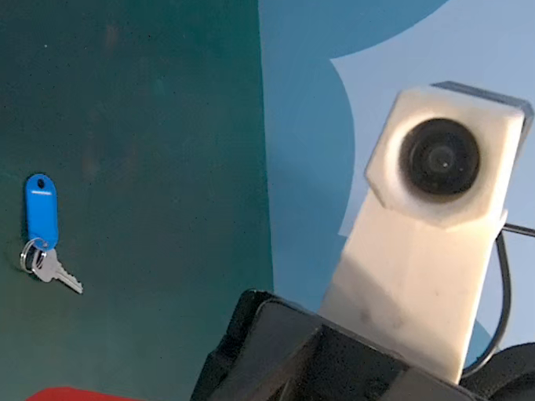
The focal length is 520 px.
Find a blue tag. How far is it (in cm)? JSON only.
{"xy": [41, 209], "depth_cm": 35.2}
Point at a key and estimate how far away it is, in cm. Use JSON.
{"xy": [46, 260], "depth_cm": 36.0}
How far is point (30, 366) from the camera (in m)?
0.355
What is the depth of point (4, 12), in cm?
33.0
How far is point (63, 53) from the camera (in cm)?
37.4
